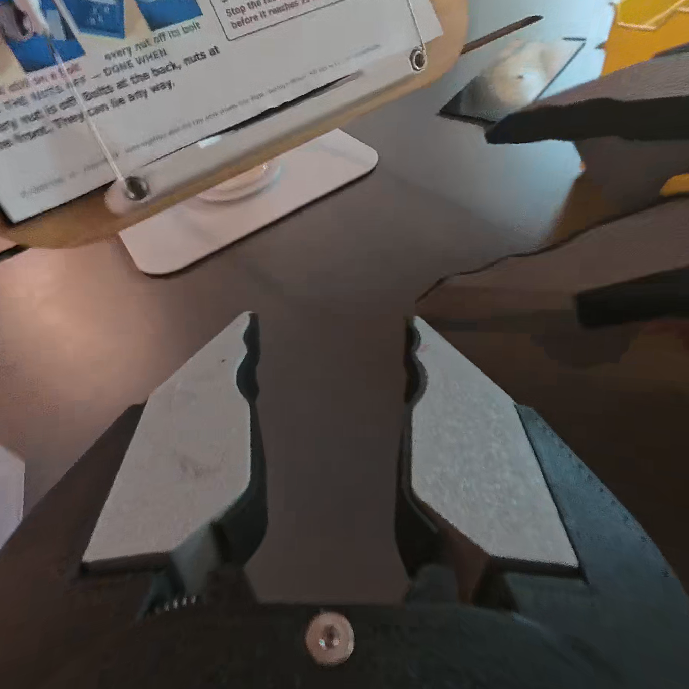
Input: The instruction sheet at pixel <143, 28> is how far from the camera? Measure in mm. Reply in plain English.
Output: Looking through the camera, the instruction sheet at pixel <143, 28> is about 209 mm away.
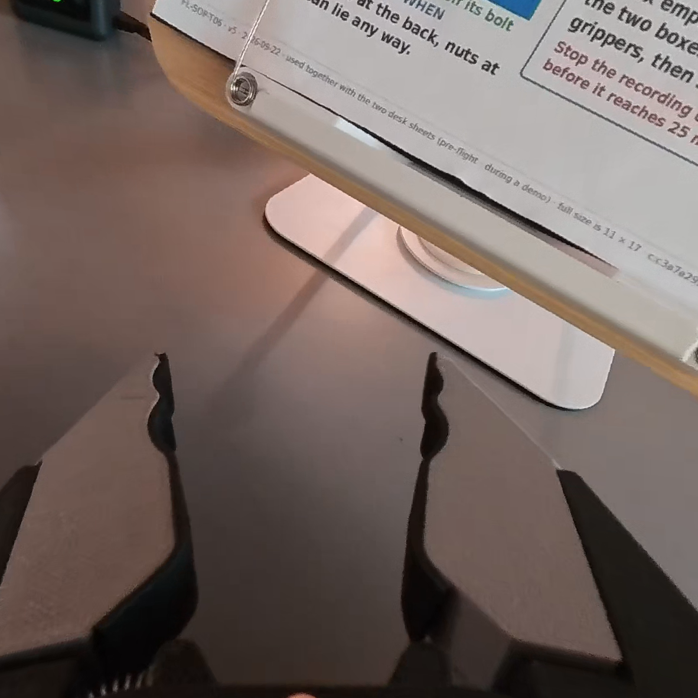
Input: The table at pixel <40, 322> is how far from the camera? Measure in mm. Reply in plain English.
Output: Looking through the camera, the table at pixel <40, 322> is about 200 mm away.
